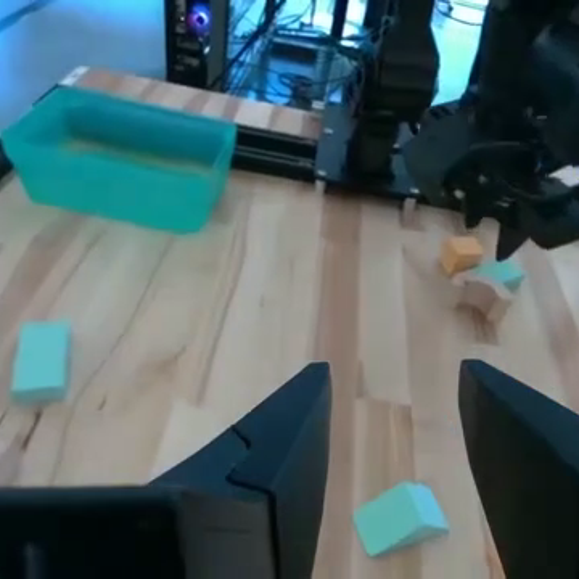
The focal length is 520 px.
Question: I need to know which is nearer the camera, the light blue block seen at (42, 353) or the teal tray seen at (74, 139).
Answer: light blue block

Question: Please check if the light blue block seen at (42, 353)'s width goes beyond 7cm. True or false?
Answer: false

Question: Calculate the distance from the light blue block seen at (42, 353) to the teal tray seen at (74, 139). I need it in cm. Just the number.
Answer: 30.9

